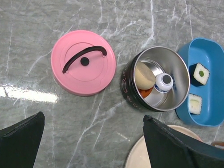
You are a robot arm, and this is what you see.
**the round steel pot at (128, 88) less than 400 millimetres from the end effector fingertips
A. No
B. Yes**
B. Yes

